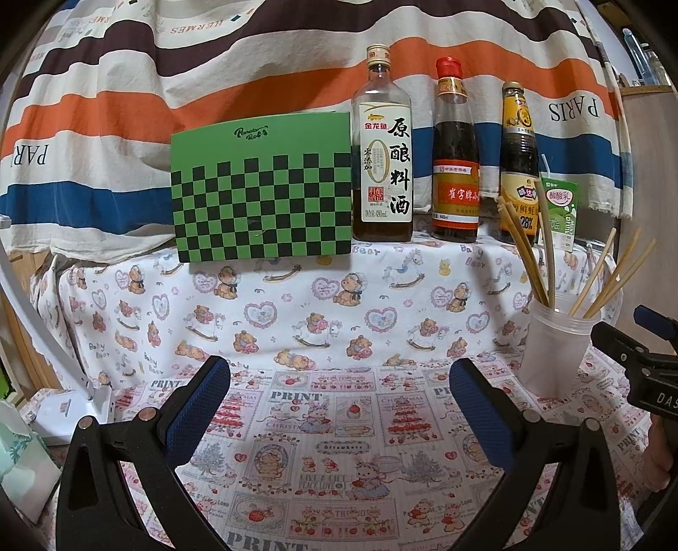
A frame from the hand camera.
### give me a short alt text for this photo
a gripper faces a cloth-covered surface with a green checkered box, three bottles and a cup of sticks.

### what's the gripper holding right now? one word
nothing

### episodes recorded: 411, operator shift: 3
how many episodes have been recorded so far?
411 episodes

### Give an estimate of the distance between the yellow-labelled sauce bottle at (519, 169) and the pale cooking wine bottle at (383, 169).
Approx. 7.6 inches

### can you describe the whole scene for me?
a black gripper with dark blue pads is open in front of a surface covered in cloth printed with teddy bears and hearts. on a raised ledge at the back are a green and black checkered box, three bottles and a small green and white packet, with a striped curtain behind them. a pale cup holding thin wooden sticks stands on the right.

